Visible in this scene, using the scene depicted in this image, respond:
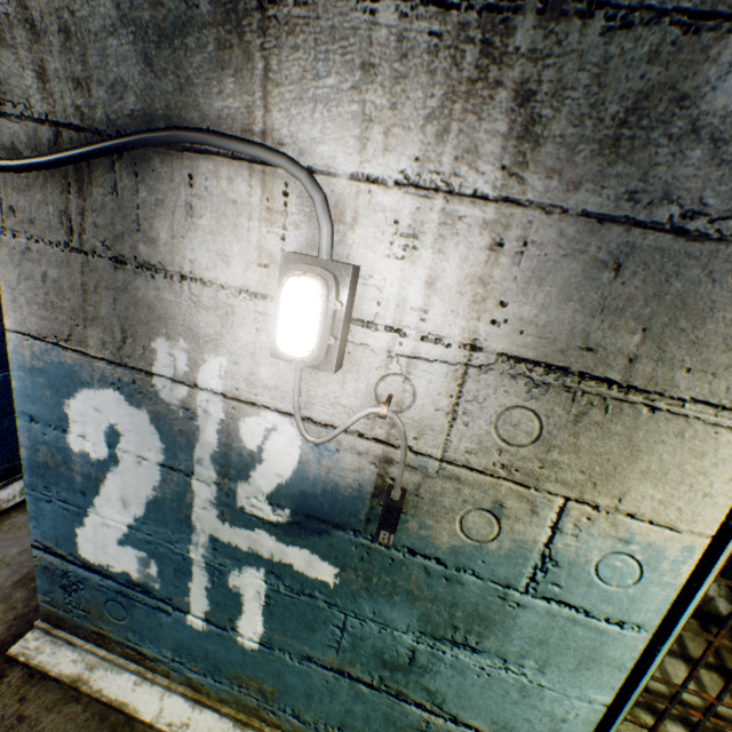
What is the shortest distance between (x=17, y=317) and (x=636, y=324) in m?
1.86

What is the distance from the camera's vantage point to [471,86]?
0.73 meters

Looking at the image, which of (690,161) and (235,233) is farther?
(235,233)

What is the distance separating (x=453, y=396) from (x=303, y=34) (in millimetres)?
877

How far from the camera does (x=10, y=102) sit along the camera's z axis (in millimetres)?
1020

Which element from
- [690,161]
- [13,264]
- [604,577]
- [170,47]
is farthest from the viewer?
[13,264]

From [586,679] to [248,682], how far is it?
4.11ft

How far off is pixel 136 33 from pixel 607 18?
99 centimetres

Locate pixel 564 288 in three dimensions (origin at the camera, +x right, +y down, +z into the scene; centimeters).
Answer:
(45, -18, 83)

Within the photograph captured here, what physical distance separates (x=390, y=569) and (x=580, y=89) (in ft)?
4.28

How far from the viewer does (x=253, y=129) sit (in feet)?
2.89

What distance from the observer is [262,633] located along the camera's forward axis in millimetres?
1391

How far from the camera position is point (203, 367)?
44.6 inches

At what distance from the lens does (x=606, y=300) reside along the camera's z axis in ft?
2.69

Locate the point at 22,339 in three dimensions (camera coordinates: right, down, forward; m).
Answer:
(-1.20, -0.09, 1.28)

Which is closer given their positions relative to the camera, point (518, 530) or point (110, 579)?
point (518, 530)

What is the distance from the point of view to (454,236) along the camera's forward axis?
856 mm

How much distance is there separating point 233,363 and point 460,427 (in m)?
0.68

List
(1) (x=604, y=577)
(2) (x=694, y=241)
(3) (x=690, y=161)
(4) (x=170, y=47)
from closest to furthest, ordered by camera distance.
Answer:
1. (3) (x=690, y=161)
2. (2) (x=694, y=241)
3. (4) (x=170, y=47)
4. (1) (x=604, y=577)

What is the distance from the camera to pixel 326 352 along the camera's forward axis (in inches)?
35.5

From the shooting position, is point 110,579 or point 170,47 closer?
point 170,47

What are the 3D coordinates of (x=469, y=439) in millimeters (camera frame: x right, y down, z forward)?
(280, 200, 991)

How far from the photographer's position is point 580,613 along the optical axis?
1.05 metres
